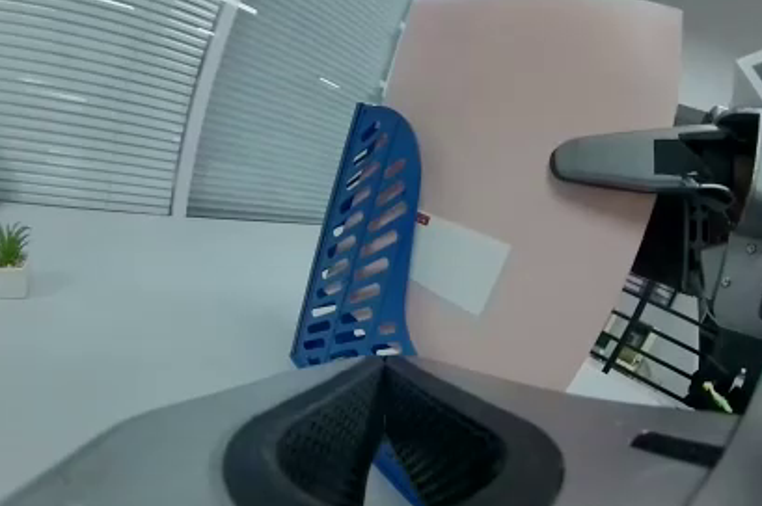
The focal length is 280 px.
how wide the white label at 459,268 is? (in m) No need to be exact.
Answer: Looks like 0.07 metres.
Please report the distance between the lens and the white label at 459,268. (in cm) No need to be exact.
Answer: The depth is 20 centimetres.
